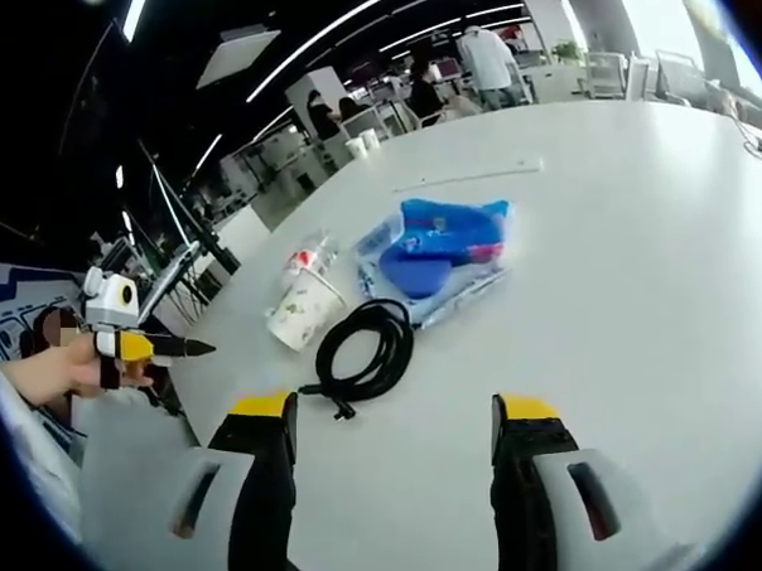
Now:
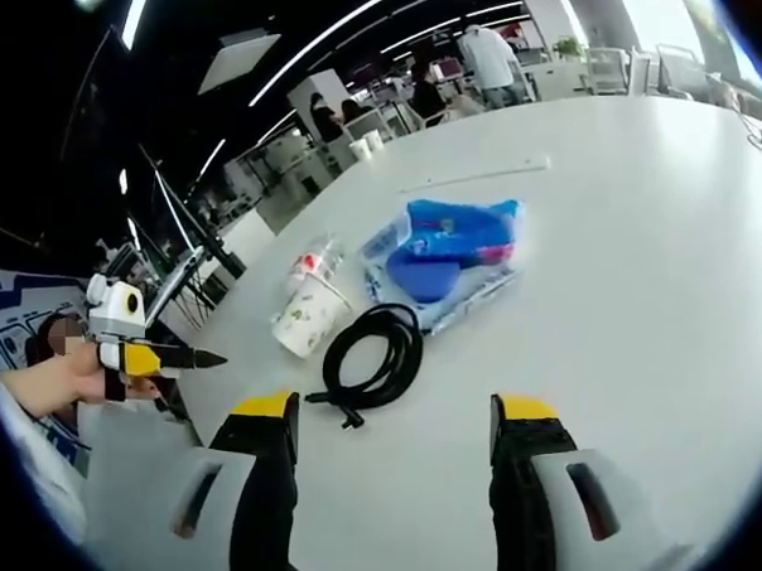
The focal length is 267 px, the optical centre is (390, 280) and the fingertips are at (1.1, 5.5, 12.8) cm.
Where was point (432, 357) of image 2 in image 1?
[422, 351]
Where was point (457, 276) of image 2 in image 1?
[448, 274]
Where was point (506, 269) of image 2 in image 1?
[496, 266]
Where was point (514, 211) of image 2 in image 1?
[504, 211]
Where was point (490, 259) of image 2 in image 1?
[480, 257]
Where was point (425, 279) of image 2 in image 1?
[417, 275]
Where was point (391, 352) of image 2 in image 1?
[383, 345]
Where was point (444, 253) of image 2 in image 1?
[436, 251]
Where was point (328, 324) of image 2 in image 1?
[322, 318]
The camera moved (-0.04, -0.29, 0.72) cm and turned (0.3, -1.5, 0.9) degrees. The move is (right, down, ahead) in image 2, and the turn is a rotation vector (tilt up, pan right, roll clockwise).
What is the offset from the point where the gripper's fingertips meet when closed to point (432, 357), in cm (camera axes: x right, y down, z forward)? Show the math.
Match in image 1: (422, 351)
Lens distortion: small
With the camera's turn undone = (422, 351) rotated by (-0.3, 1.5, -0.9) degrees = (430, 352)
Shift in y = 352 − 357 = -5 px, too small to triangulate
Depth by eye ≈ 22.0 cm
Right of the camera ≈ 3.6 cm
Down from the camera ≈ 6.6 cm
From the fingertips = (right, down, depth) − fingertips = (3.6, 6.6, 22.0) − (1.1, 5.5, 12.8) = (2.5, 1.1, 9.2) cm
Between the fingers? no
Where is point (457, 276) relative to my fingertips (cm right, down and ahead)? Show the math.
Match in image 1: (448, 274)
Lens distortion: small
With the camera's turn undone = (448, 274) rotated by (-0.3, 1.5, -0.9) degrees = (455, 274)
Shift in x = 455 − 457 = -2 px, too small to triangulate
Depth by eye ≈ 26.7 cm
Right of the camera = (x − centre x) × depth / focal length = (457 − 390) × 26.7 / 267 = 6.7 cm
Down from the camera = (y − centre y) × depth / focal length = (276 − 280) × 26.7 / 267 = -0.4 cm
From the fingertips = (right, down, depth) − fingertips = (6.7, -0.4, 26.7) − (1.1, 5.5, 12.8) = (5.6, -5.9, 13.9) cm
Between the fingers? no
